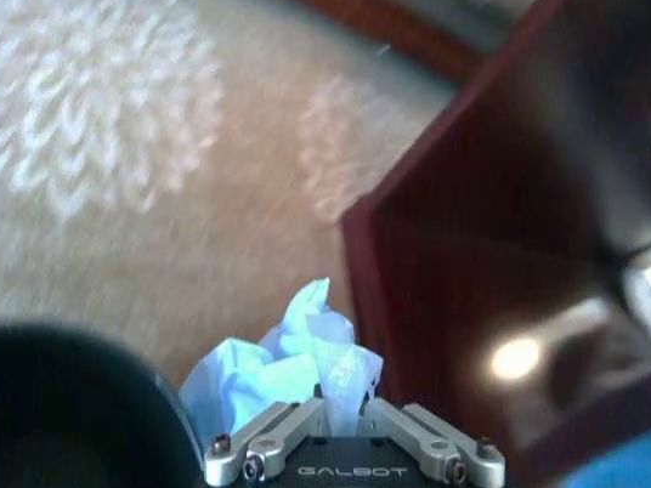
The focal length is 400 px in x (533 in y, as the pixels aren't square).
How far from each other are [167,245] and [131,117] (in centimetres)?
16.9

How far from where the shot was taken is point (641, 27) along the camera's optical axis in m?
0.495

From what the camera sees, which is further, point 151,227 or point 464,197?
point 464,197

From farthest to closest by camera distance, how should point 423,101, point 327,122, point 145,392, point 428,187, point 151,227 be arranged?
point 423,101
point 327,122
point 428,187
point 151,227
point 145,392

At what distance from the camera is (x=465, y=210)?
0.763 meters

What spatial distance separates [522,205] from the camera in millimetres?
792

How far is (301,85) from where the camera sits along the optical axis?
0.847 metres

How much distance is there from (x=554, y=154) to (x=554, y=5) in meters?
0.265

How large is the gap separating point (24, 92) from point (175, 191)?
0.214 m

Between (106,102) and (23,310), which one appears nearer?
(23,310)

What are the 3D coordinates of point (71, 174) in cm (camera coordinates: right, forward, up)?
(-34.3, 52.7, 7.1)

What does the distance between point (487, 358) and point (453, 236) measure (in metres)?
0.191

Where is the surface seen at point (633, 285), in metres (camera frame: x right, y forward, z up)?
(0.934, 1.203, -0.096)

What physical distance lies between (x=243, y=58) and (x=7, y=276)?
494 mm

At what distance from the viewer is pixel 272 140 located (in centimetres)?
74.9

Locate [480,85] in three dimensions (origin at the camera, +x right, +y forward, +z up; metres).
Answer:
(0.208, 0.538, 0.160)

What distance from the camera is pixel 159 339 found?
1.687 ft

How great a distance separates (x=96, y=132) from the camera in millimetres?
568

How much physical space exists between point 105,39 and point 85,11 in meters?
0.045

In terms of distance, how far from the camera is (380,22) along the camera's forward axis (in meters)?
0.882

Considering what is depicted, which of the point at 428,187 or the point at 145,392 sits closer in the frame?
the point at 145,392

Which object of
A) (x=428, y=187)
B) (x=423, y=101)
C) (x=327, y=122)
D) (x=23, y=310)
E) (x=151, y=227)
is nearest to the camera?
(x=23, y=310)

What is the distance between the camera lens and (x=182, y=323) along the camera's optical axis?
0.538 meters
